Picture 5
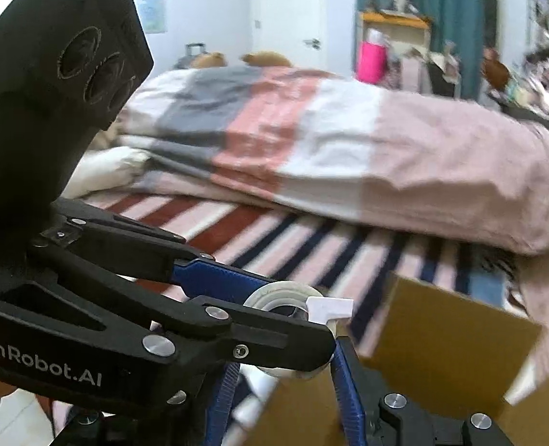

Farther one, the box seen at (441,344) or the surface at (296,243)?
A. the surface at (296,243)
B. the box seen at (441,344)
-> A
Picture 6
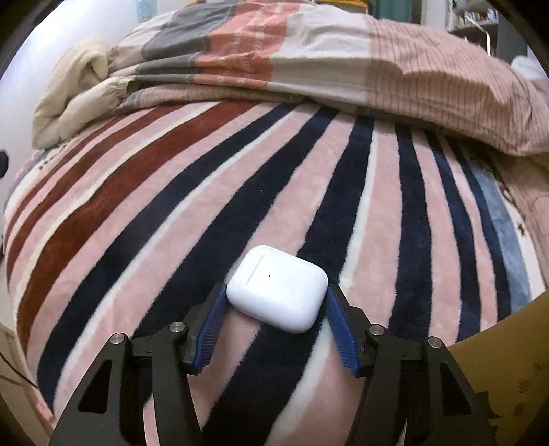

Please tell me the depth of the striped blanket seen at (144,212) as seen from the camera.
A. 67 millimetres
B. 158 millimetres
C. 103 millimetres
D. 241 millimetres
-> B
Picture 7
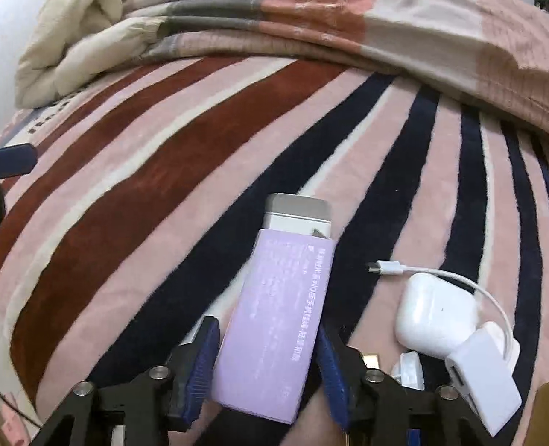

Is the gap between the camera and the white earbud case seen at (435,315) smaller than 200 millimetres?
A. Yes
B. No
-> A
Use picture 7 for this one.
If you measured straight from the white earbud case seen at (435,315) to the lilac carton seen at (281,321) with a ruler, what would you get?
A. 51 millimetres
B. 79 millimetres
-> B
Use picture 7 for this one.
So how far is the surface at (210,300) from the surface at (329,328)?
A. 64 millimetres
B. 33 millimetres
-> A
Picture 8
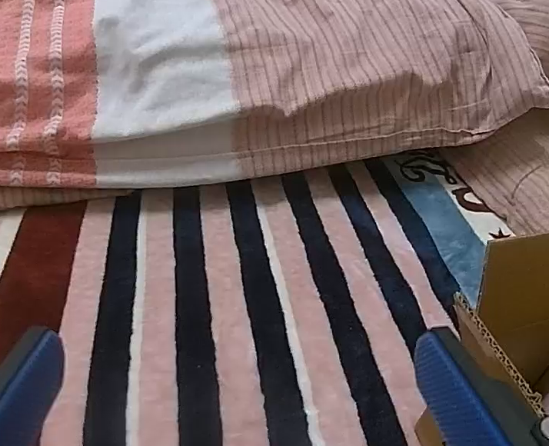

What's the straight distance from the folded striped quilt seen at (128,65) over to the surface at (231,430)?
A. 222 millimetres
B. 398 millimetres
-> B
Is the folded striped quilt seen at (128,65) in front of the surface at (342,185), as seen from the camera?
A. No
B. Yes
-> B
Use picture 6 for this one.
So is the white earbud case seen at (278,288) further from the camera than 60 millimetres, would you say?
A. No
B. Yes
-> B
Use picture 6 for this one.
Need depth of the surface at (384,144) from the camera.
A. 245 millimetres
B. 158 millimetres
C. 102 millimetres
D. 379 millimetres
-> A
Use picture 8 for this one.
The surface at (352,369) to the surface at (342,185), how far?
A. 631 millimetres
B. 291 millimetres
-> B
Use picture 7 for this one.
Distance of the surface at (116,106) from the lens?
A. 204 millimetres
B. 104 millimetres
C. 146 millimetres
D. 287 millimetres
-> D
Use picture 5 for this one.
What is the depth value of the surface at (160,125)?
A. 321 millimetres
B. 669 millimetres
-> B
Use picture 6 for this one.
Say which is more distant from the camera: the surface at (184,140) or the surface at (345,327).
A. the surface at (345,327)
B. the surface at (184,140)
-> B
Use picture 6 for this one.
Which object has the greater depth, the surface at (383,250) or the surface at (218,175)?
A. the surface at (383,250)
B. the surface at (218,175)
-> B
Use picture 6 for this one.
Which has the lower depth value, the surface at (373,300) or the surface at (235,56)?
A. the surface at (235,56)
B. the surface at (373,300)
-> B
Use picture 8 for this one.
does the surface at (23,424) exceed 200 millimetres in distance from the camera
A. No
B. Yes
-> A
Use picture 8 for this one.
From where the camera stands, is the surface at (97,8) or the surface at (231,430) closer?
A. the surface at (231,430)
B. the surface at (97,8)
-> A
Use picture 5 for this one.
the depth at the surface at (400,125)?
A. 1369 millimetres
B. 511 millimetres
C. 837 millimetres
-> B
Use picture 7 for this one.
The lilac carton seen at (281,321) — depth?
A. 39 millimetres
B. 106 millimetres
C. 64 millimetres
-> B
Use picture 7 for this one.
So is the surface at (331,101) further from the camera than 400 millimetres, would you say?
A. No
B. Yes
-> A
